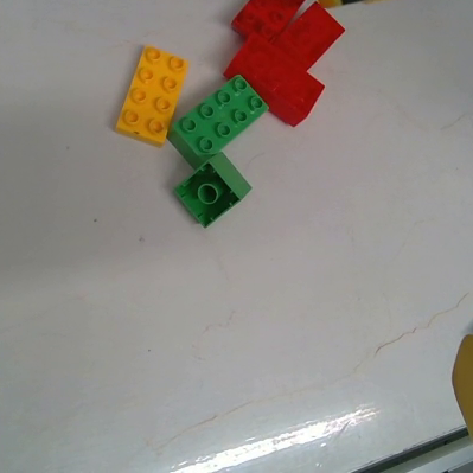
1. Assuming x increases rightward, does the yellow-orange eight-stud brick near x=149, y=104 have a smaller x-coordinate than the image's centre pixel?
Yes.
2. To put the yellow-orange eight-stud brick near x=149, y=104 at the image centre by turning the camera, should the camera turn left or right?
Left.
